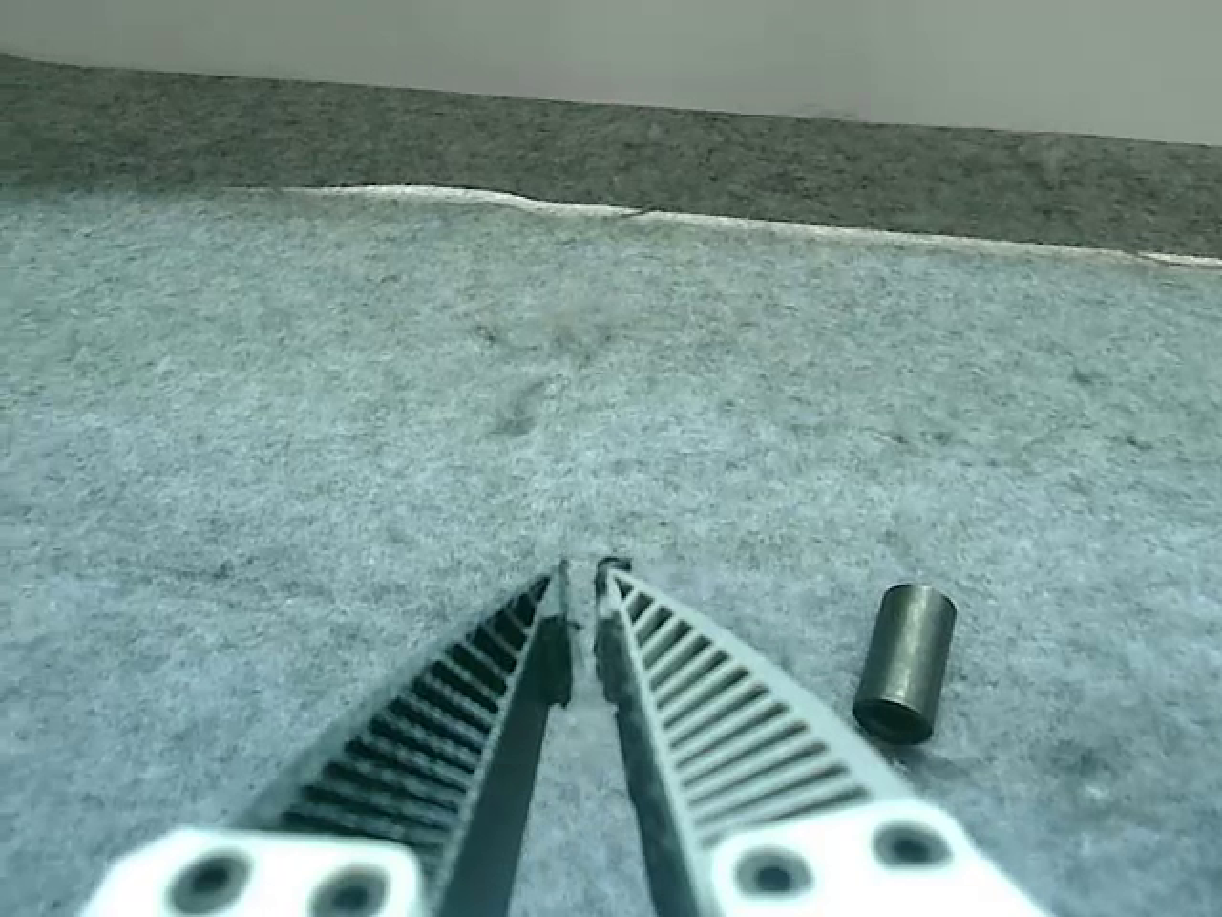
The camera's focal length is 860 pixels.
Work out how far the sleeve located at (905, 661) is from the camera's viewpoint.
[A] 20 centimeters [B] 5 centimeters [C] 10 centimeters
A
How much does the sleeve located at (905, 661) measure along its longest side?
[A] 4 centimeters [B] 2 centimeters
A
